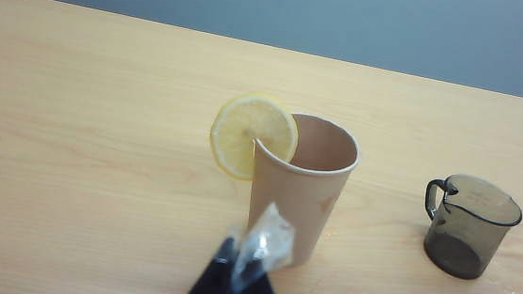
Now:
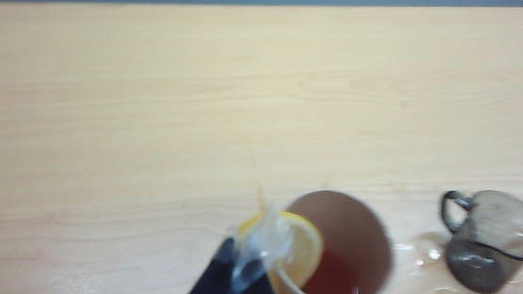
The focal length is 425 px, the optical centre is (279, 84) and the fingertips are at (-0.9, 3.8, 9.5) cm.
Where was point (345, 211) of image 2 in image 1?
[327, 135]
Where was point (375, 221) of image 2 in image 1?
[347, 135]
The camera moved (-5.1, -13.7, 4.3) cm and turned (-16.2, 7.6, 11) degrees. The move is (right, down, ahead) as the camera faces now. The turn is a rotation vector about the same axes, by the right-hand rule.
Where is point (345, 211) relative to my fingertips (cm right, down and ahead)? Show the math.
Same point in image 1: (327, 135)
Lens distortion: small
With the camera's turn undone = (327, 135) rotated by (16.2, -7.6, -11) degrees = (268, 10)
Disparity in y = 10 - 211 = -201 px
Pixels from centre = 10 - 84 = -74 px
Depth = (focal length * move down - pixels from centre * move ahead) / disparity = (425 * (-13.7) - (-74) * 4.3) / (-201) = (-5822.5 - (-318.2)) / (-201) = -5504.3 / (-201) = 27.4 cm
Right of the camera = (x - centre x) * depth / focal length = (345 - 279) * 27.4 / 425 = 4.3 cm
Down from the camera = (y - centre y) * depth / focal length = (211 - 84) * 27.4 / 425 = 8.2 cm
Offset = (right, down, depth) - fingertips = (4.3, 8.2, 27.4) - (-0.9, 3.8, 9.5) = (5.2, 4.4, 17.9) cm
Between the fingers? no
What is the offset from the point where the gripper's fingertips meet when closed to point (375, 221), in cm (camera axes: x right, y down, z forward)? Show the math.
Same point in image 1: (347, 135)
Lens distortion: small
With the camera's turn undone = (347, 135) rotated by (16.2, -7.6, -11) degrees = (287, 6)
Disparity in y = 6 - 221 = -215 px
Pixels from centre = 6 - 84 = -78 px
Depth = (focal length * move down - pixels from centre * move ahead) / disparity = (425 * (-13.7) - (-78) * 4.3) / (-215) = (-5822.5 - (-335.4)) / (-215) = -5487.1 / (-215) = 25.5 cm
Right of the camera = (x - centre x) * depth / focal length = (375 - 279) * 25.5 / 425 = 5.8 cm
Down from the camera = (y - centre y) * depth / focal length = (221 - 84) * 25.5 / 425 = 8.2 cm
Offset = (right, down, depth) - fingertips = (5.8, 8.2, 25.5) - (-0.9, 3.8, 9.5) = (6.7, 4.4, 16.0) cm
Between the fingers? no
